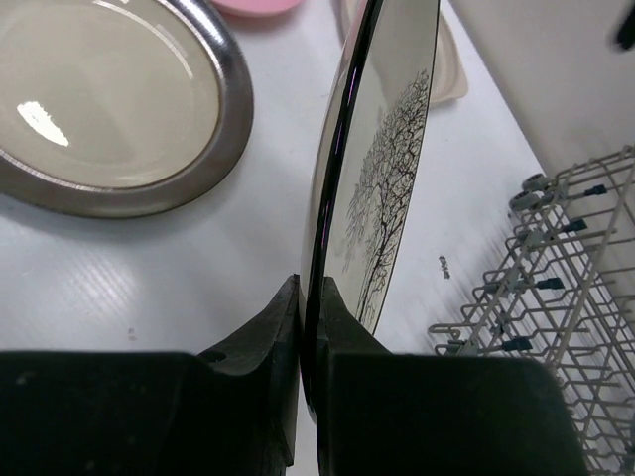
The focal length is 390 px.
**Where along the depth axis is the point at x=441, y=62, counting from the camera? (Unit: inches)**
Depth: 20.9in.

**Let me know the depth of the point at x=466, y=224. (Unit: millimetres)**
500mm, roughly.

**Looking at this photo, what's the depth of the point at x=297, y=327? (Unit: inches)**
Estimated at 4.0in.

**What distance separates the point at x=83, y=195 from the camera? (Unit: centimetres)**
It's 25.6cm away.

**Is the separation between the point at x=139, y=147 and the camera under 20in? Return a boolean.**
True

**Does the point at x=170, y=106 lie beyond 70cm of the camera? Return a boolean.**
False

